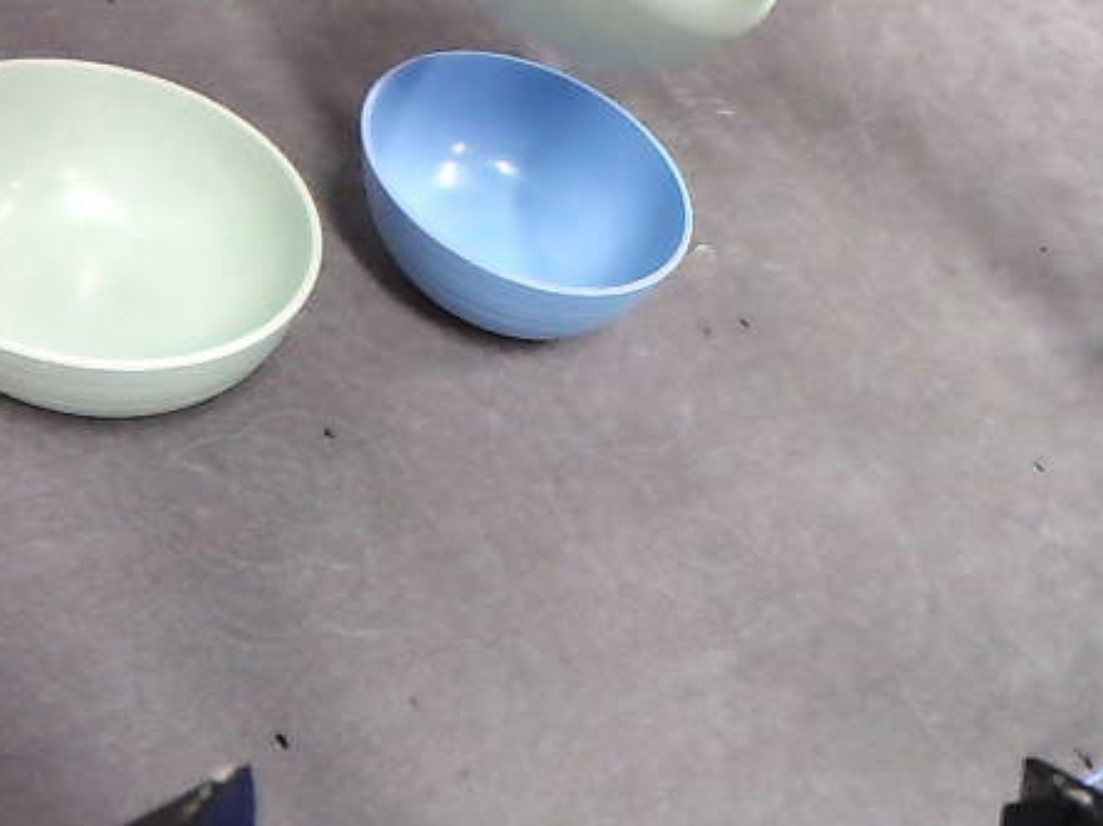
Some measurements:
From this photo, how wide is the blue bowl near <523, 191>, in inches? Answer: That'd be about 5.4 inches.
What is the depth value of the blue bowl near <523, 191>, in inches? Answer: Close to 19.7 inches.
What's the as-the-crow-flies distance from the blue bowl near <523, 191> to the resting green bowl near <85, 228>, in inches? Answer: My estimate is 7.2 inches.
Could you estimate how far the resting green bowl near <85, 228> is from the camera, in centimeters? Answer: About 40.2 centimeters.
